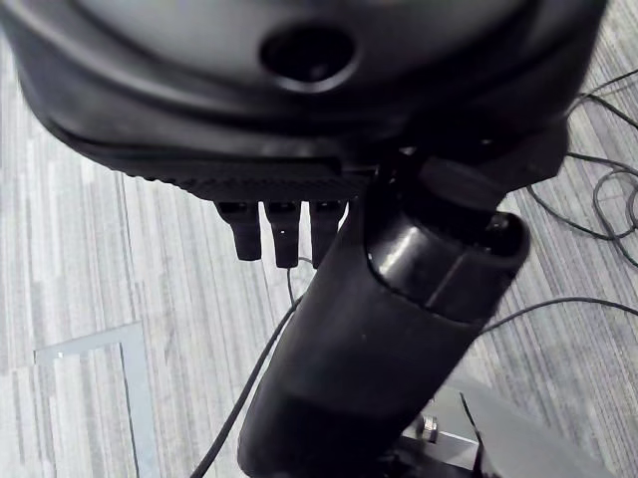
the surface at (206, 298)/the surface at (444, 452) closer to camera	the surface at (444, 452)
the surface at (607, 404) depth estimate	53.4 centimetres
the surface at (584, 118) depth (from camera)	58.4 centimetres
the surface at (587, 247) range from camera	56.2 centimetres
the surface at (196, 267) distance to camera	70.4 centimetres
